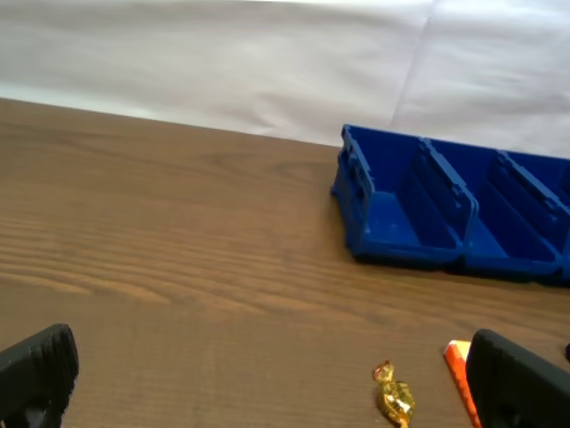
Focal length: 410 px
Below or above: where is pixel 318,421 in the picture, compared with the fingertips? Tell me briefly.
In the picture, pixel 318,421 is below the fingertips.
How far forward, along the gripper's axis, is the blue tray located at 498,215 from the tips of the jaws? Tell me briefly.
Around 13.5 inches to go.
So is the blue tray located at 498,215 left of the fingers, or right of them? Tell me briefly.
right
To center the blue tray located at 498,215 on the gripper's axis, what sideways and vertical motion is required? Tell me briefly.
Go 9.5 inches to the right and 5.5 inches down.
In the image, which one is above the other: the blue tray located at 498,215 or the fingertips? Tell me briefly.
The blue tray located at 498,215 appears above the fingertips in the image.
